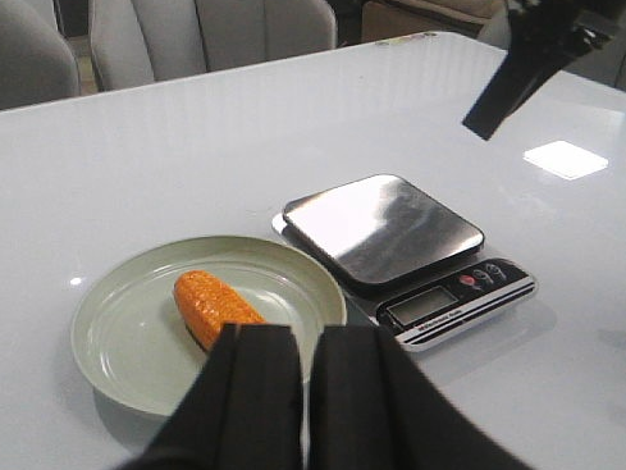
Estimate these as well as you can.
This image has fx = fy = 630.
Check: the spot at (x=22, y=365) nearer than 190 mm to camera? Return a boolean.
false
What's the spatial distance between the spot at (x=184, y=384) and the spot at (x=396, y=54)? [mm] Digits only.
775
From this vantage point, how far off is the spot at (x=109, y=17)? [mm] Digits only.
1072
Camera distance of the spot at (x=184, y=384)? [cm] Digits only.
42.8
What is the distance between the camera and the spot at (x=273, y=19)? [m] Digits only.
1.233
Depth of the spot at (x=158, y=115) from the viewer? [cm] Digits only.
82.6
